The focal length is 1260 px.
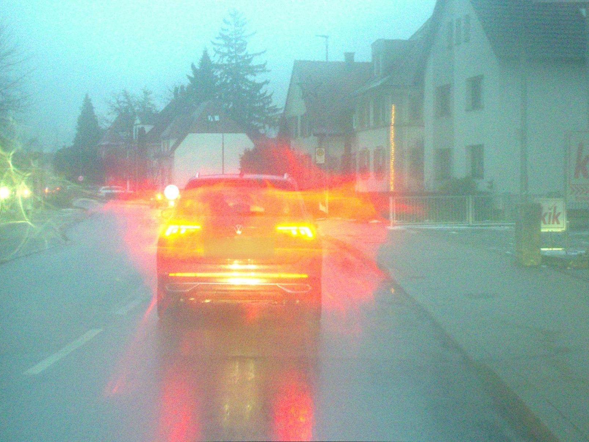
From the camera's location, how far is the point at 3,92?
24214 millimetres

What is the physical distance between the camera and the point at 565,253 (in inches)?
858

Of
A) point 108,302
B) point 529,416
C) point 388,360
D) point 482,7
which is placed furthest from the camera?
point 482,7

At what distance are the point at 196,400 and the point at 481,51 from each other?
41.3 m

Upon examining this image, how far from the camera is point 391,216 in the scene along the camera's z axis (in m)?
48.5

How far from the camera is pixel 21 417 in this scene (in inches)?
318

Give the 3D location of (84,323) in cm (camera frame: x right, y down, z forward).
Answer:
(-216, 105, 1294)

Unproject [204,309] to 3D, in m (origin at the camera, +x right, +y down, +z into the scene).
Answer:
(-0.92, 0.90, 12.83)

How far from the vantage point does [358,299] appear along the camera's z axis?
1283 centimetres

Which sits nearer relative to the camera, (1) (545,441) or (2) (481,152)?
(1) (545,441)

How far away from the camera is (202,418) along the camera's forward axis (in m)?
12.8

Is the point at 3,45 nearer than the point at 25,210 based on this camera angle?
Yes

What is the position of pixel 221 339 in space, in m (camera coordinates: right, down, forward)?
(-0.74, 1.19, 12.76)

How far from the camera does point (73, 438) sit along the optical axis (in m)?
7.49

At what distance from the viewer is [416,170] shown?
65782mm

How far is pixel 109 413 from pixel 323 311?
4.81 m

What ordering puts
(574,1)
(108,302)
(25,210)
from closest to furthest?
(108,302), (574,1), (25,210)

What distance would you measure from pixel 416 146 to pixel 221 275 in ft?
176

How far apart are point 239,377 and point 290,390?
53 centimetres

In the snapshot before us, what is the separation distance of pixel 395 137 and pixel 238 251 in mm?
53732

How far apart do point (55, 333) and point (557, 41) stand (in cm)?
3929

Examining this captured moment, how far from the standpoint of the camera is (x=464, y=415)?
841 centimetres

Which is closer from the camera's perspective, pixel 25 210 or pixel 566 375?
pixel 566 375
